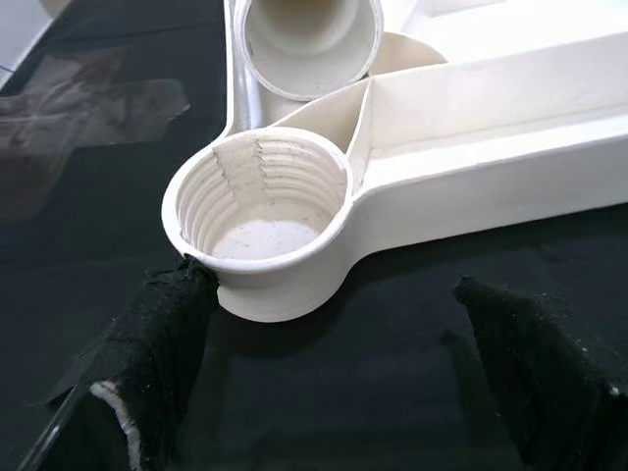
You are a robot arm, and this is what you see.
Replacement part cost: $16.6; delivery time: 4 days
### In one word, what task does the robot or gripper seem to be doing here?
Assembly

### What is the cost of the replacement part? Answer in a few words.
$16.6

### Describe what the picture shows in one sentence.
A white plastic part with a round, ridged open socket and a white tube beside it sits on a dark surface, with two black gripper fingers at the bottom of the view.

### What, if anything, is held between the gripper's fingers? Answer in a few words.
Nothing, the gripper is open.

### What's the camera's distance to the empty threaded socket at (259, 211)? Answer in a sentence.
Its depth is about 15.6 cm.

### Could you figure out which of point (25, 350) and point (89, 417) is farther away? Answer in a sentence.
That would be point (25, 350).

